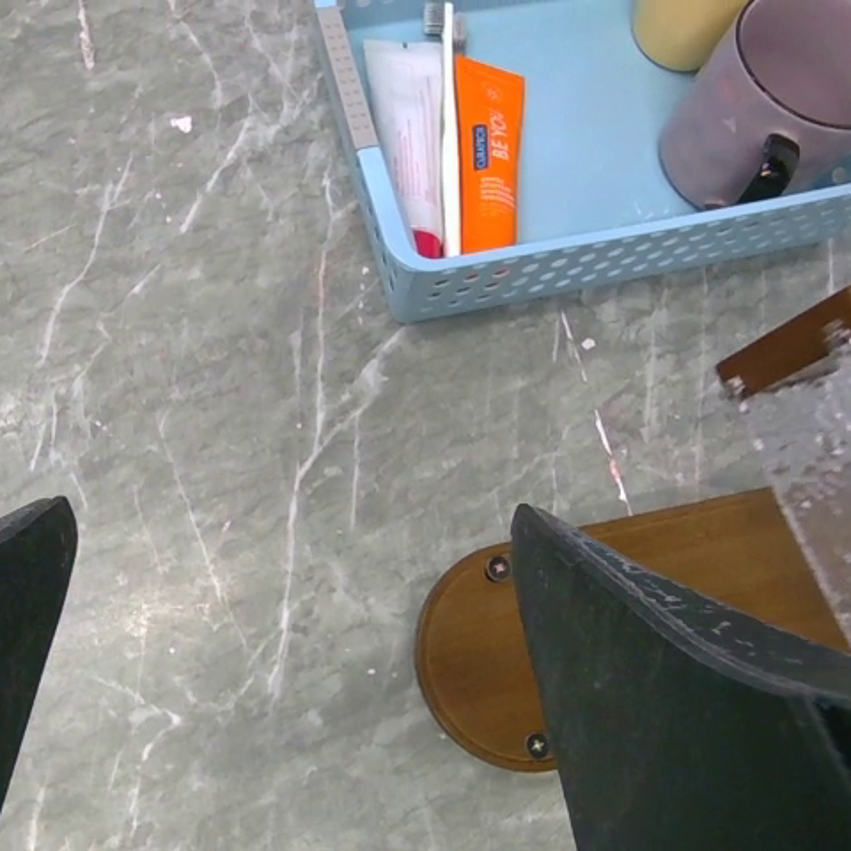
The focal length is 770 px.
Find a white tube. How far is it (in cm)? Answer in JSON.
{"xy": [403, 66], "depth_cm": 44.2}
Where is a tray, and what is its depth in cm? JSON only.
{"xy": [550, 43], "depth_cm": 46.6}
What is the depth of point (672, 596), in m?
0.097
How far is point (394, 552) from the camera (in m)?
0.381
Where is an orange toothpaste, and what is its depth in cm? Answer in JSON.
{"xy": [491, 89], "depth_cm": 43.9}
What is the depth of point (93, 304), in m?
0.405
